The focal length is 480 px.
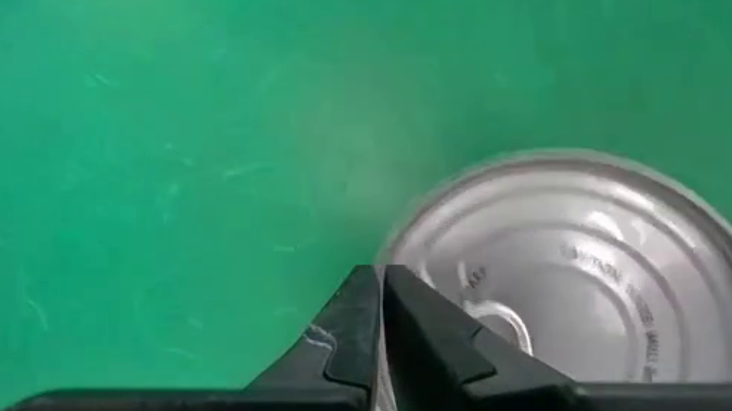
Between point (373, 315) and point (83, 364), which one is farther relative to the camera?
point (83, 364)

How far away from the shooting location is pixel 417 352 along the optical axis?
0.076 m

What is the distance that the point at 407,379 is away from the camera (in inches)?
3.25

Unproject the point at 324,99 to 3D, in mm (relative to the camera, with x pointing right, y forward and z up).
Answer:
(-14, 157, 34)

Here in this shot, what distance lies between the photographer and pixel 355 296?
0.087 meters

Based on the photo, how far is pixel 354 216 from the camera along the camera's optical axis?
154 millimetres

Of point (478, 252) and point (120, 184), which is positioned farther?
point (120, 184)

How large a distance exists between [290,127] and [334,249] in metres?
0.043

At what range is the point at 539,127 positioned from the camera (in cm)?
14.1

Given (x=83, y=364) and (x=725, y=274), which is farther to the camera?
(x=83, y=364)

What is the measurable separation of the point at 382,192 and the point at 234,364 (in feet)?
0.255

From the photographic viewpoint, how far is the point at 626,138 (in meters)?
0.135

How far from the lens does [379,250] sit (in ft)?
0.496

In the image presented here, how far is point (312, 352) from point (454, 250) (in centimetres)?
6.1

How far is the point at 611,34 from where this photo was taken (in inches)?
5.38

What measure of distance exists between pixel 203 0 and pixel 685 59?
153mm

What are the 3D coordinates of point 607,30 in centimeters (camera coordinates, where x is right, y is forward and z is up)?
(6.7, 13.7, 4.9)

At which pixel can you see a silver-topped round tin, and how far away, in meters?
[595, 293], 0.113 meters
